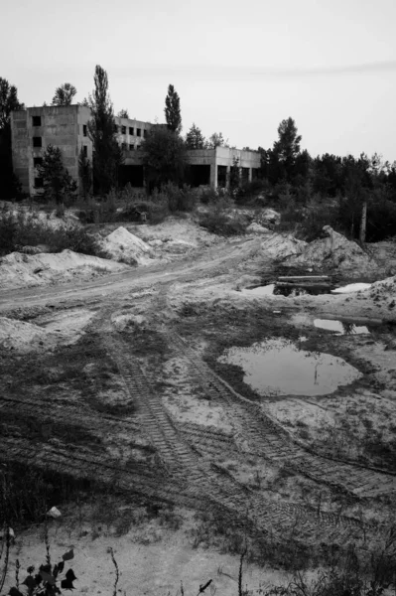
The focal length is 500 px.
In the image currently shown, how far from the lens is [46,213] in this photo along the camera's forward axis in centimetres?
2812

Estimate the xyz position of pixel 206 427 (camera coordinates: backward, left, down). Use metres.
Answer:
(-8.38, -0.15, 2.17)

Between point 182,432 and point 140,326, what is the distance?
599 centimetres

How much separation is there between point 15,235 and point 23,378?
38.1 feet

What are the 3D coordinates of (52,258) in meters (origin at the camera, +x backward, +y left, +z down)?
(-19.53, 5.71, -1.53)

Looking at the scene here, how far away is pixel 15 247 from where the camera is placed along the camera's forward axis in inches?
784

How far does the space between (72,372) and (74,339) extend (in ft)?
7.43

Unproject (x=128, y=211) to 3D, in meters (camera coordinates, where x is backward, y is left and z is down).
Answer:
(-29.59, 4.12, -5.15)

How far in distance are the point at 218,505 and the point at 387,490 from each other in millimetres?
2311

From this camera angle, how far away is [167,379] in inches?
410

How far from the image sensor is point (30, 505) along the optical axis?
6043 mm

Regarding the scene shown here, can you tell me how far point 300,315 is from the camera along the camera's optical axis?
15.3 meters

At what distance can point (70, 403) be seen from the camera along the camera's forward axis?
9141 millimetres

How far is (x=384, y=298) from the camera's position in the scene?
15570mm

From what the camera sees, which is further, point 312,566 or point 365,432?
point 365,432

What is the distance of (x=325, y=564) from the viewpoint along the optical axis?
17.3 feet

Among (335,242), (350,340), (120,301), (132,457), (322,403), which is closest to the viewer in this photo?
(132,457)

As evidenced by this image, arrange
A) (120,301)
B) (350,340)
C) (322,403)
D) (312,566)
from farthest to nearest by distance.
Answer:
(120,301), (350,340), (322,403), (312,566)

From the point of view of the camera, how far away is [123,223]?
27922 millimetres

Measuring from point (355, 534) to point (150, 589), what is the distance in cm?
247

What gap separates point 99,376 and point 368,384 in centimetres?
553

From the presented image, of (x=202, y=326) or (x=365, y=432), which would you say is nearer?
(x=365, y=432)

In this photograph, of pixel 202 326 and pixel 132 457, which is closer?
pixel 132 457
